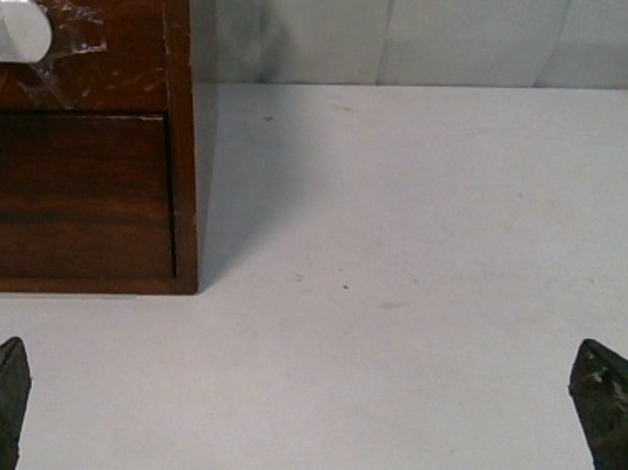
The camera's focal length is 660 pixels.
The chest at (100, 191): more than 50 centimetres from the lens or not?
Answer:
No
The point at (495, 372): more than 90 centimetres from the lens or not?
Answer:
No
The point at (42, 450): more than 69 centimetres from the lens or not?
Answer:
No
